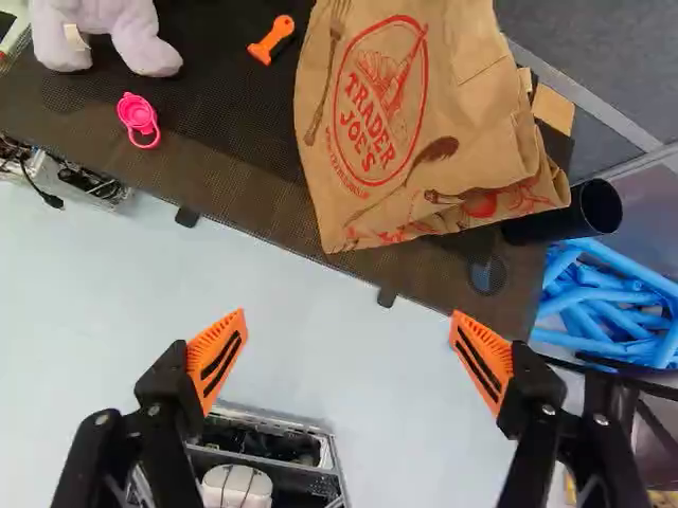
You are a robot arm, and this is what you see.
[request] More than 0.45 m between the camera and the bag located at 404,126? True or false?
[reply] false
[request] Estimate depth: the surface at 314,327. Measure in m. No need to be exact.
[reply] roughly 1.05 m
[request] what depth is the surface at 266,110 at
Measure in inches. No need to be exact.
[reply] roughly 18 in
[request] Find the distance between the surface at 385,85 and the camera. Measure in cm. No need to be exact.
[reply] roughly 30 cm
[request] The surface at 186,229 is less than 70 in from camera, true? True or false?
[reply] true
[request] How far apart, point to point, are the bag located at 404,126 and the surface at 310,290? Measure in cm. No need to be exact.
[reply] roughly 86 cm
